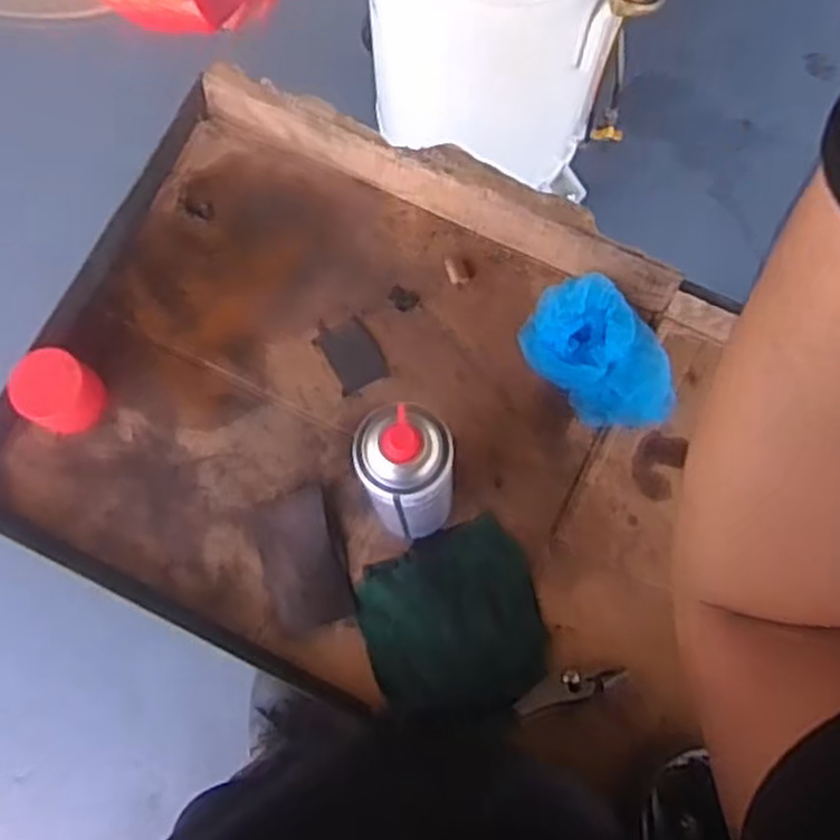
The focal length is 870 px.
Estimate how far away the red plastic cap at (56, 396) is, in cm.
77.2
